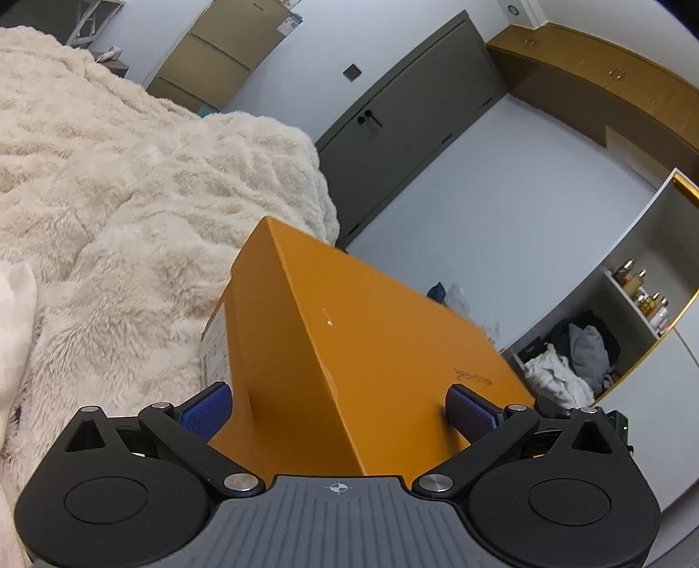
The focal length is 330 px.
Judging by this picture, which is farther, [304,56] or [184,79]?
[304,56]

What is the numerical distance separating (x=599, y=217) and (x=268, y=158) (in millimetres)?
1887

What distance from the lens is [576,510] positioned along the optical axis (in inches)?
1.83

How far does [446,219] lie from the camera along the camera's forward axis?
208.9cm

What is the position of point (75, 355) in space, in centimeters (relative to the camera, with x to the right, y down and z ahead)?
(-19.4, 3.1, 18.3)

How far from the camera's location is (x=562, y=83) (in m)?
1.302

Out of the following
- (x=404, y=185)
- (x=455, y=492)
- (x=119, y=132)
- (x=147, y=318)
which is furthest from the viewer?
(x=404, y=185)

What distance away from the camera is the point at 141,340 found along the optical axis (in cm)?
21.3

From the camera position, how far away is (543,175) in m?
1.691

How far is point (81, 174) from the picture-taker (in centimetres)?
31.2

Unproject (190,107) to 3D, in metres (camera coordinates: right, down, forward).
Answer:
(-0.694, -0.960, 1.207)

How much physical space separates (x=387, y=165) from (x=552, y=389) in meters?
1.854

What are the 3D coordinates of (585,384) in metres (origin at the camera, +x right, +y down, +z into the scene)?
(1.033, 0.299, 1.070)

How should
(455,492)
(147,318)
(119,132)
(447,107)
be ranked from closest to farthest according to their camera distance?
1. (455,492)
2. (147,318)
3. (119,132)
4. (447,107)

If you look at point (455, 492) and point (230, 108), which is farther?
point (230, 108)

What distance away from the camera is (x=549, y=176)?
1.663m

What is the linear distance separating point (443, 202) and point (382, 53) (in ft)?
3.695

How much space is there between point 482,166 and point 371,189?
0.853m

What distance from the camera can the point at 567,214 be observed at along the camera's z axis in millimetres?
1545

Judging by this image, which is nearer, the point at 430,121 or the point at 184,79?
the point at 184,79

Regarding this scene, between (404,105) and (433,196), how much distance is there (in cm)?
69.5

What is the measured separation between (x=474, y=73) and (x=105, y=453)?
106.53 inches

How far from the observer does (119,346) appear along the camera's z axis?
20.0 cm
